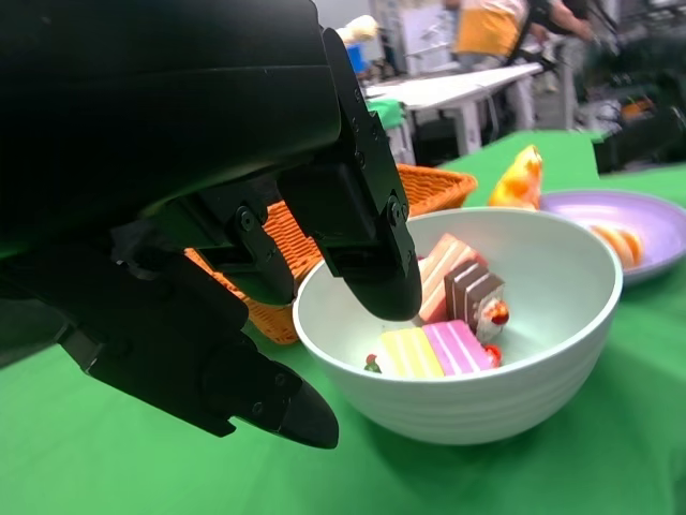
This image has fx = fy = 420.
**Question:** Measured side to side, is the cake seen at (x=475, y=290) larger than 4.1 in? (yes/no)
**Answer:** No

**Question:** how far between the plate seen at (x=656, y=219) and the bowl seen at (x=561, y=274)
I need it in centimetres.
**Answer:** 20.2 cm

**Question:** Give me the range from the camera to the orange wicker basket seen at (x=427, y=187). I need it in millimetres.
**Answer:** 499 mm

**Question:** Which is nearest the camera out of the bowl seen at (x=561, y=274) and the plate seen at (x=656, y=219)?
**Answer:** The bowl

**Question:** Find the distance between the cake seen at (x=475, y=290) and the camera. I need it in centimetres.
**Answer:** 28.5 cm

